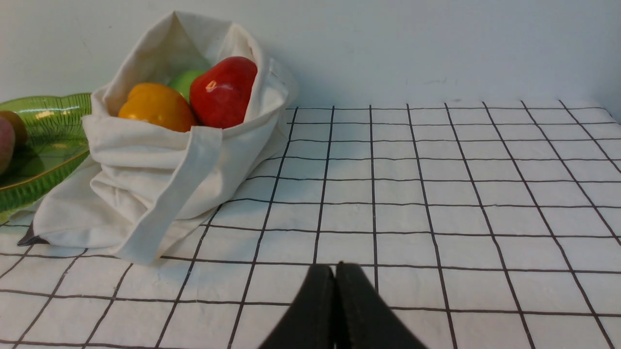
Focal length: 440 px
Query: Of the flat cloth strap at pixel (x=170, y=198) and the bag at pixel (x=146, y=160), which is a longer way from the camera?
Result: bag
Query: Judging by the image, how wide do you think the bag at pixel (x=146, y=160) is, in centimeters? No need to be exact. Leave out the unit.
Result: 17
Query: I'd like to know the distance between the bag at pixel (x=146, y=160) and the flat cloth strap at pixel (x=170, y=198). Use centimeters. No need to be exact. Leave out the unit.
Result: 8
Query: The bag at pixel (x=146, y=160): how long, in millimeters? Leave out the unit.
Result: 254
